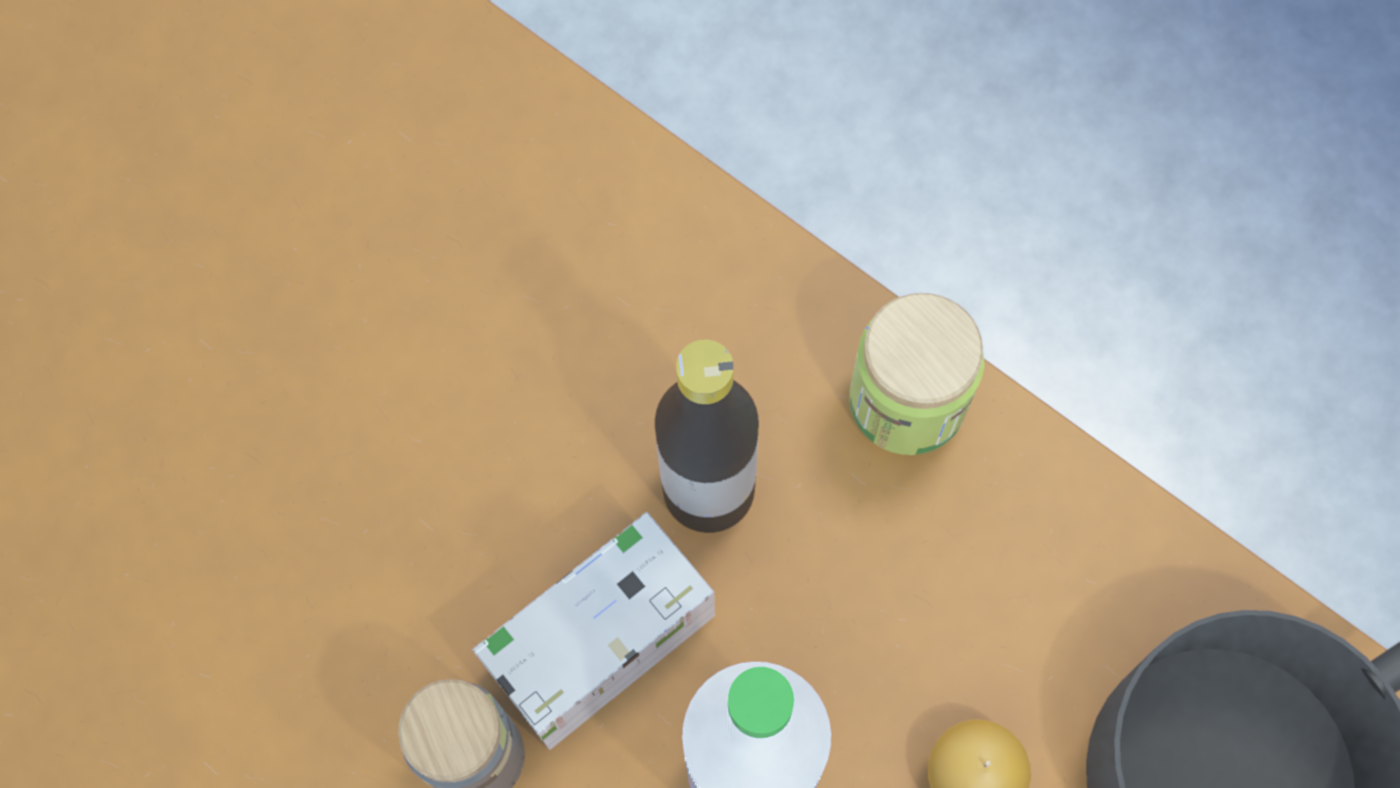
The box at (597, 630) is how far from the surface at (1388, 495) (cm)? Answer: approx. 131.2 centimetres
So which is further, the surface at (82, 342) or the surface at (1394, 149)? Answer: the surface at (1394, 149)
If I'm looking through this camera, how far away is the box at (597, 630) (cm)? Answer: approx. 102.4 centimetres
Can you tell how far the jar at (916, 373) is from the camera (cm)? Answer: approx. 103.9 centimetres
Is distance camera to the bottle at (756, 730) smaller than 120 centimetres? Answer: yes
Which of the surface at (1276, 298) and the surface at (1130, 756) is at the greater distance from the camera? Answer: the surface at (1276, 298)
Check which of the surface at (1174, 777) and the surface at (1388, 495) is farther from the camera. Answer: the surface at (1388, 495)
